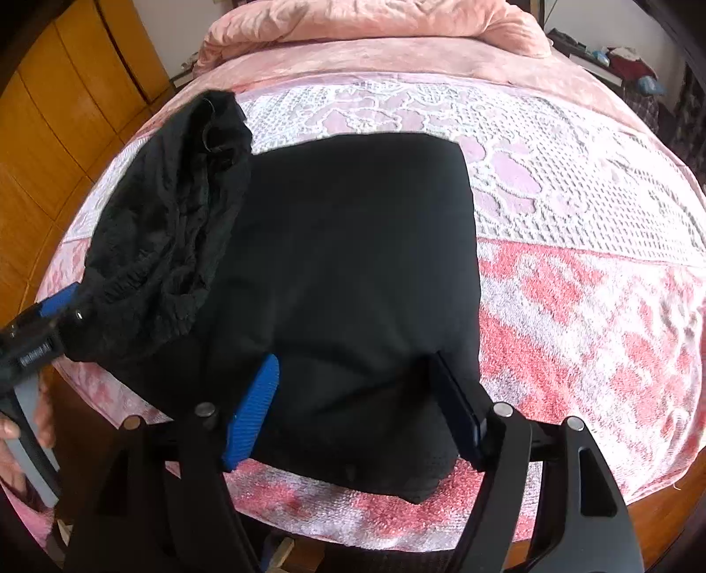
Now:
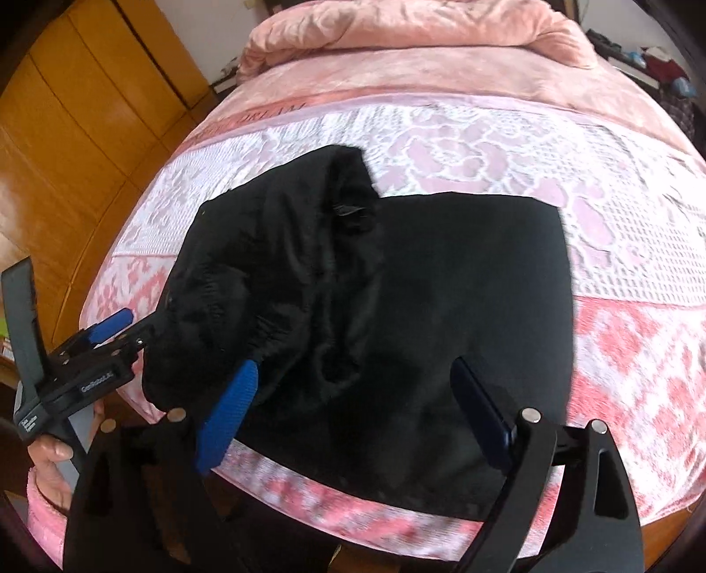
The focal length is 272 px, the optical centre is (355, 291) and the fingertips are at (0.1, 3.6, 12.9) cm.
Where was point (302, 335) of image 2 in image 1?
[163, 258]
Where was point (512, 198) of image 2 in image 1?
[402, 135]
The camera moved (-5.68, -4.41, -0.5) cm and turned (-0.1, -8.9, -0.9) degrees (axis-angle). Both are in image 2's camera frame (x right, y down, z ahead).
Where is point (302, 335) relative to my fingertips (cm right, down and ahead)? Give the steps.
In image 1: (163, 258)
Lens distortion: too large to triangulate
Estimated depth ≈ 16.1 cm
Right of the camera = (x - centre x) · depth / focal length = (302 - 355) · 16.1 / 272 = -3.1 cm
Down from the camera = (y - centre y) · depth / focal length = (335 - 291) · 16.1 / 272 = 2.6 cm
From the fingertips = (right, down, depth) - fingertips = (-3.1, 2.6, 16.1) - (0.1, 3.6, 12.9) = (-3.2, -1.0, 3.2) cm
Between the fingers? no
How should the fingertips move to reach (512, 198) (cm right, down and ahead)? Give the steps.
In image 1: (402, 135)
Lens distortion: too large to triangulate
Estimated depth ≈ 16.4 cm
Right of the camera ≈ 11.3 cm
Down from the camera ≈ -6.7 cm
From the fingertips = (right, down, depth) - fingertips = (11.3, -6.7, 16.4) - (0.1, 3.6, 12.9) = (11.2, -10.3, 3.5) cm
Between the fingers? no
